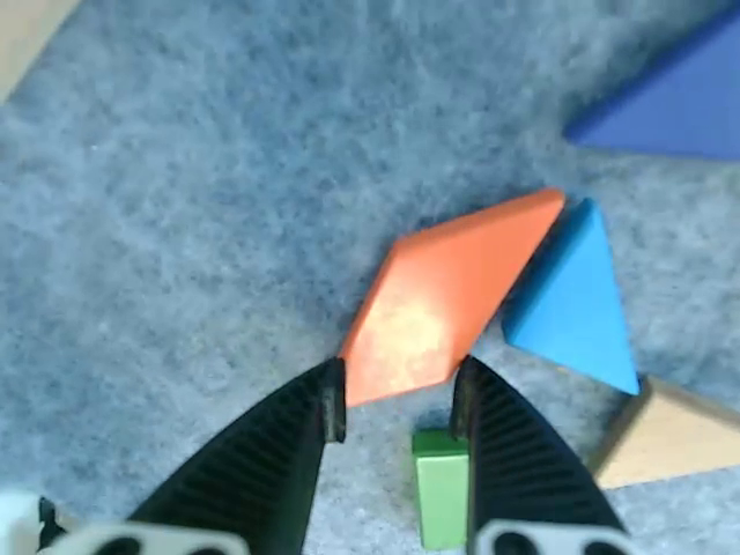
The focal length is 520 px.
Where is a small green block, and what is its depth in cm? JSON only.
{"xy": [439, 503], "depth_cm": 13.4}
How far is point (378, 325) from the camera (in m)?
0.12
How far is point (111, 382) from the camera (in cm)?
13.6
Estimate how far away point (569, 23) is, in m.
0.09
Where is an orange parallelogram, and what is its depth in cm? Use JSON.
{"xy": [445, 301], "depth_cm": 11.3}
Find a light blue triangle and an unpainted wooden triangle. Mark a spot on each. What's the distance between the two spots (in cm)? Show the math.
Light blue triangle: pixel (572, 305), depth: about 10.8 cm
Unpainted wooden triangle: pixel (665, 439), depth: about 12.0 cm
Offset in the image plane: about 4.0 cm
Depth offset = 12.0 - 10.8 = 1.2 cm
Straight-line distance = sqrt(offset in the image plane^2 + depth offset^2) = sqrt(4.0^2 + 1.2^2) = 4.2 cm
